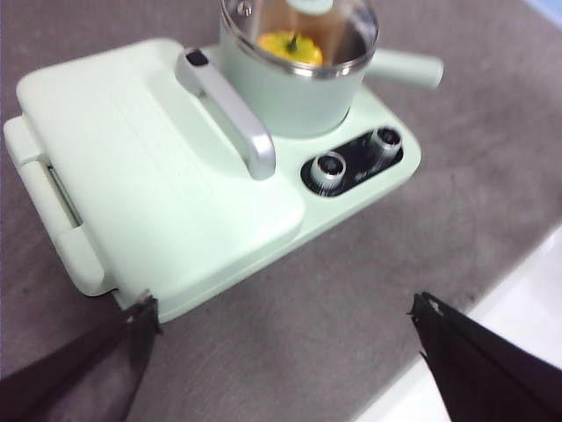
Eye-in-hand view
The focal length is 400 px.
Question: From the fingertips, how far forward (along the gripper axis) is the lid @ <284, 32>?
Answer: Roughly 13.5 in ahead of the tips.

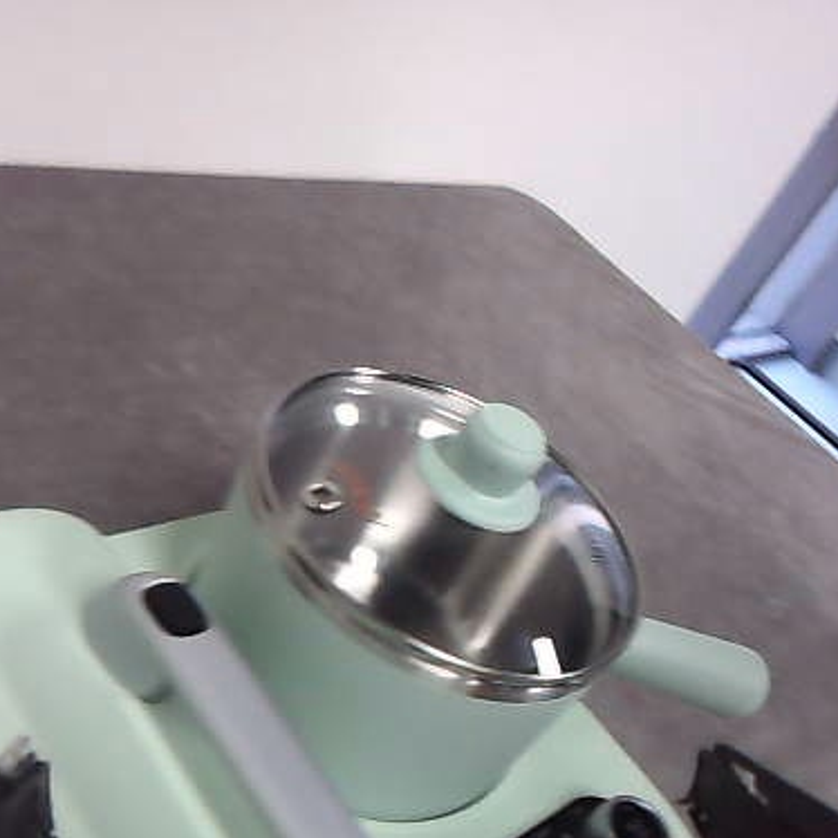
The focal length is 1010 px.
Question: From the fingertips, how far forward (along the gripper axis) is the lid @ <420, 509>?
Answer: Roughly 8.9 in ahead of the tips.

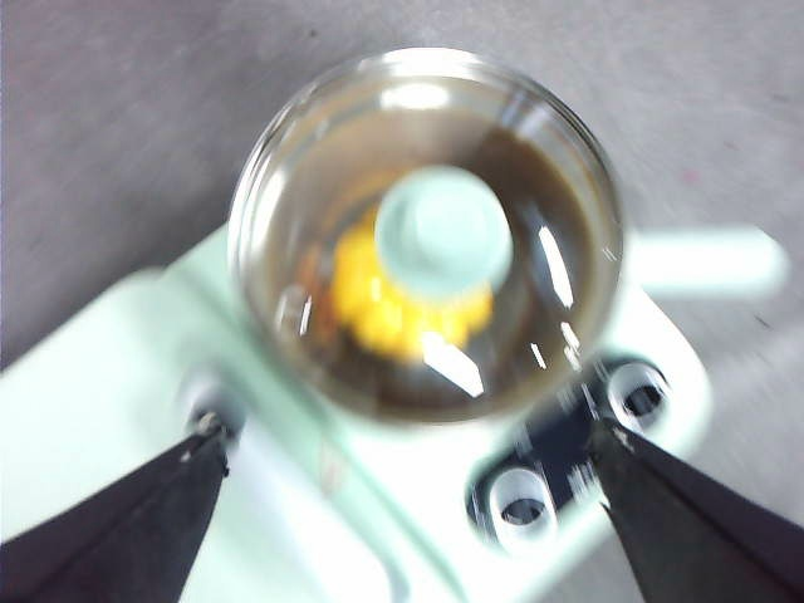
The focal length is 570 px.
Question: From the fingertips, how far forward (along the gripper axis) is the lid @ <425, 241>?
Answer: Roughly 3.1 in ahead of the tips.

